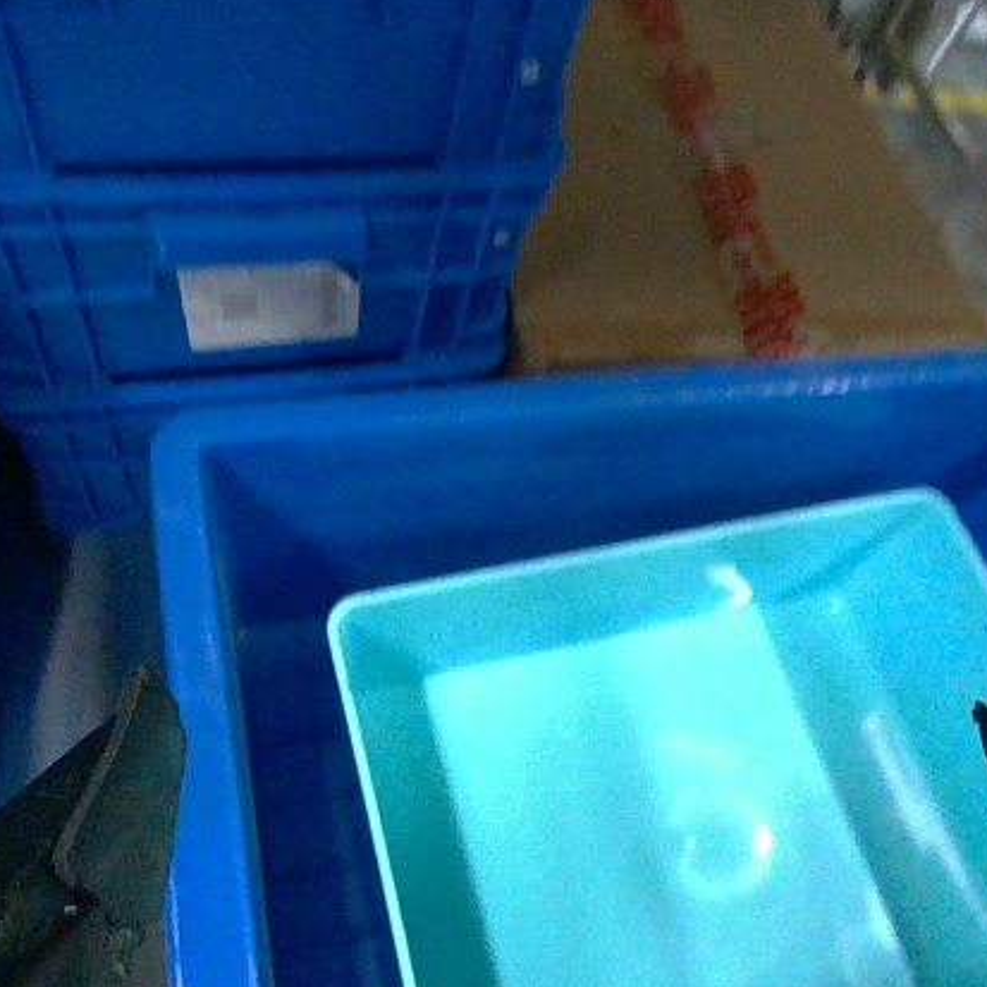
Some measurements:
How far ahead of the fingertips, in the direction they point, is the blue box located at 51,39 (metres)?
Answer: The approach depth from the fingertips to the blue box located at 51,39 is about 0.343 metres.
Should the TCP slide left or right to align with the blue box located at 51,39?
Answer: For alignment with the blue box located at 51,39, the direction of travel is left.
